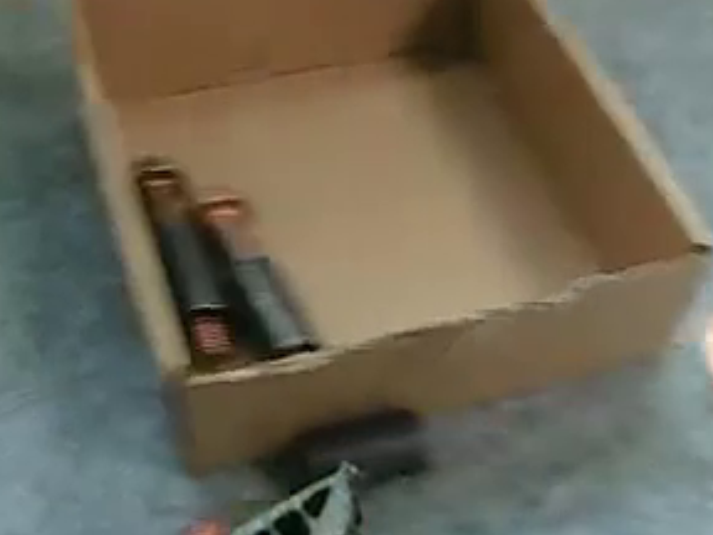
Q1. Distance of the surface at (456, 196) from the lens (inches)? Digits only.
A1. 15.1

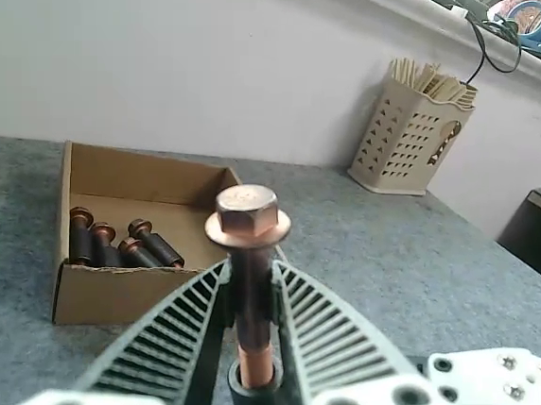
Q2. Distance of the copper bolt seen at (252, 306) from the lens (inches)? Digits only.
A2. 4.7

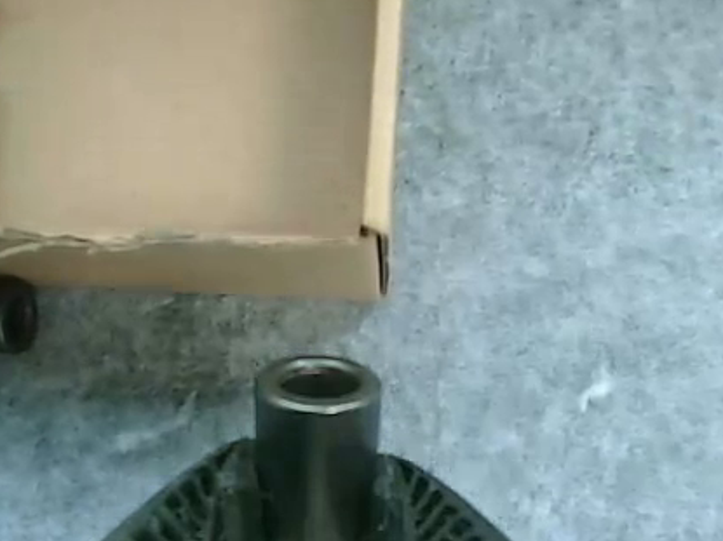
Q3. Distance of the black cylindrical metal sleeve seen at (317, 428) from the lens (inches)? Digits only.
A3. 4.3

